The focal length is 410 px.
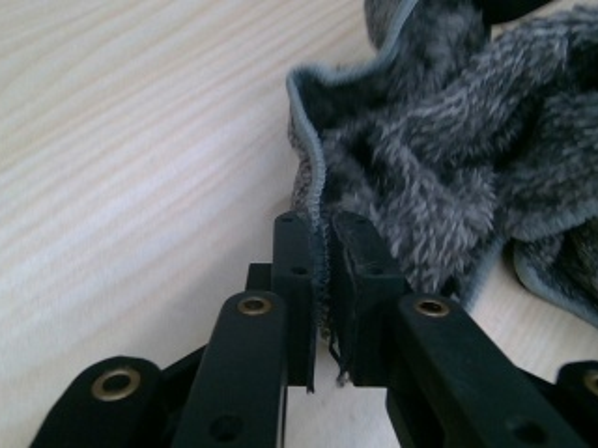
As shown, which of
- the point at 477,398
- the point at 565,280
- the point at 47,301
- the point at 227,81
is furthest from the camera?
the point at 227,81

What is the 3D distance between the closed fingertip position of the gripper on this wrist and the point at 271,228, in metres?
0.043

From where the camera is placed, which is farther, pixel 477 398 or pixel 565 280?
pixel 565 280

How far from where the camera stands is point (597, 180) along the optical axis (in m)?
0.119

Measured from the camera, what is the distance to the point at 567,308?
0.160 m

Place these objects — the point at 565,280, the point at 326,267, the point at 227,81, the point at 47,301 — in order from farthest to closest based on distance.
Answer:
the point at 227,81 > the point at 565,280 > the point at 47,301 > the point at 326,267

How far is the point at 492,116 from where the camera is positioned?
0.126 m

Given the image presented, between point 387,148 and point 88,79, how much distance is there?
135 millimetres

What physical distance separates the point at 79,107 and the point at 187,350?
0.354ft

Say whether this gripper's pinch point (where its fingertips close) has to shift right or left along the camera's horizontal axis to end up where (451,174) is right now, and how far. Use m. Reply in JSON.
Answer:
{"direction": "right", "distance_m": 0.043}

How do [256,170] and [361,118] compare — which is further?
[256,170]

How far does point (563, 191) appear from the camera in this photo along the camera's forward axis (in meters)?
0.126

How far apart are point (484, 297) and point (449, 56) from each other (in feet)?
0.295

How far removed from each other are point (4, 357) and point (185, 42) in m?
0.150

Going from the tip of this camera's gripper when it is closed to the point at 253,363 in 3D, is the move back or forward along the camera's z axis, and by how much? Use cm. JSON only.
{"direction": "back", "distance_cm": 5.5}

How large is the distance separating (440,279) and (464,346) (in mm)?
48

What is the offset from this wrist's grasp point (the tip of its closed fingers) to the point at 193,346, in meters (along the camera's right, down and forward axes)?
(-0.040, 0.032, 0.015)

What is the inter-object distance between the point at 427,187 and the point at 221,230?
0.244ft

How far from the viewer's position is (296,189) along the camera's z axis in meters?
0.127

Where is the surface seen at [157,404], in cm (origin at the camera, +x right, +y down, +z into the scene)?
(-2.1, 2.7, 6.0)

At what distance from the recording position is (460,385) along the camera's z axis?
5.5 cm

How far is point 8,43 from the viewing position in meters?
0.169

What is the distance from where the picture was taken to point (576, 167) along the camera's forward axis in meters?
0.122

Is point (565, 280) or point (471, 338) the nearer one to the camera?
point (471, 338)

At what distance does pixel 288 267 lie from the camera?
82 millimetres

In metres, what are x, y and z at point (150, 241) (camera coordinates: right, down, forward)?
(-0.053, 0.006, 0.142)

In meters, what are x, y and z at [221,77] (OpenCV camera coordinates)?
(-0.036, -0.067, 0.184)
